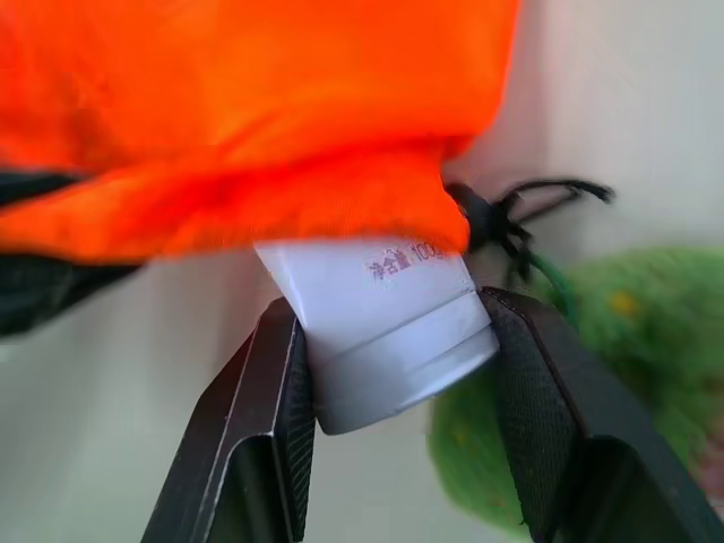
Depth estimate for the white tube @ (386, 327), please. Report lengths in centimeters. 7.8
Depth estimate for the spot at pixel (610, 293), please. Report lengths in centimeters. 9.3
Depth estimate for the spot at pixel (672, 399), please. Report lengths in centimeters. 8.5
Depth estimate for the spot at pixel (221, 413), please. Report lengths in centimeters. 6.3
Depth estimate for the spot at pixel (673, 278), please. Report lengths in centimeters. 8.9
